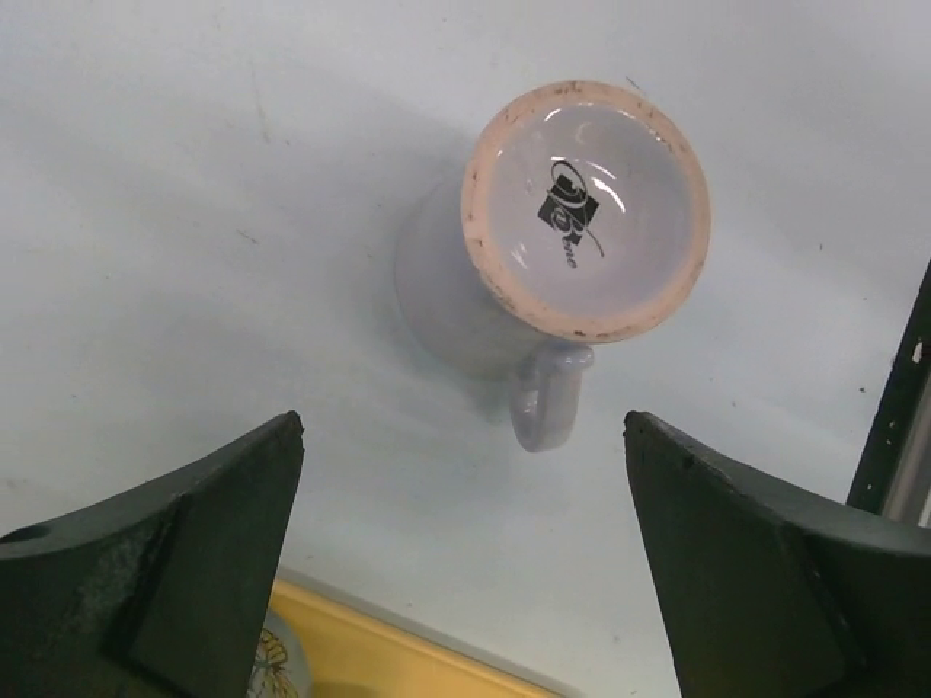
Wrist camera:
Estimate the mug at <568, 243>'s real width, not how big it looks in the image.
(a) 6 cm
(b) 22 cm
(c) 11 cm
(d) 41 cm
(a) 6 cm
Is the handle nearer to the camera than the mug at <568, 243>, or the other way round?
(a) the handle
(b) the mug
(b) the mug
